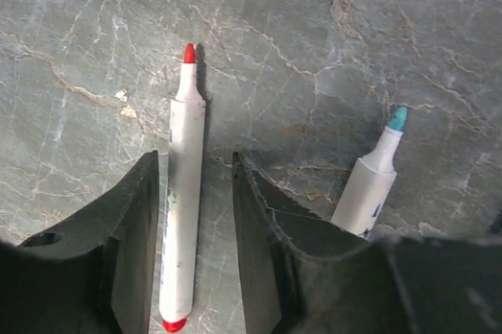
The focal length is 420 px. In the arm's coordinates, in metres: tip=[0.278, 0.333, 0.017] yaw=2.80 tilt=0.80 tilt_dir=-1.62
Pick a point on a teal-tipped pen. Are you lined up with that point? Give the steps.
Teal-tipped pen: at (372, 179)
Where the gripper would land if lowered straight down: (201, 157)
Gap right in the image: about 0.060 m
Gap up in the image: about -0.003 m
Image right, in the arm's axes = (cos(yaw), sin(yaw)) = (cos(2.80), sin(2.80)) = (-0.942, 0.335)
Image up, in the arm's axes = (-sin(yaw), cos(yaw)) = (-0.335, -0.942)
Move = gap right * image right + gap up * image up = 0.060 * (-0.942, 0.335) + (-0.003) * (-0.335, -0.942) = (-0.056, 0.023) m
New position = tip + move = (0.278, 0.333) + (-0.056, 0.023) = (0.222, 0.356) m
Length of the move = sqrt((-0.056)^2 + 0.023^2) = 0.061 m
Lined up (within 0.02 m)? 0.061 >= 0.02, so no
